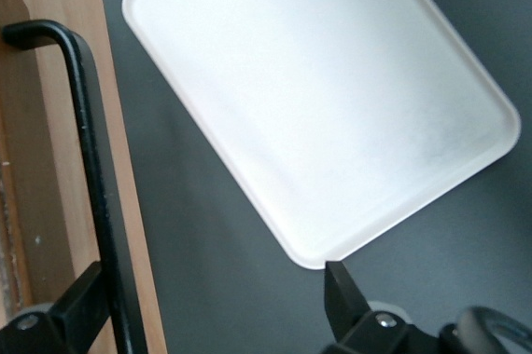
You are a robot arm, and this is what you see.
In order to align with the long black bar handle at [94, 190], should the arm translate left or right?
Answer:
Left, that's it.
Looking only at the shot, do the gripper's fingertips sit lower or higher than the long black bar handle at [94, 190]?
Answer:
The gripper's fingertips are lower in the shot.
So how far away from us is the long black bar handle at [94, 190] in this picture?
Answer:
Roughly 135mm from the viewpoint.
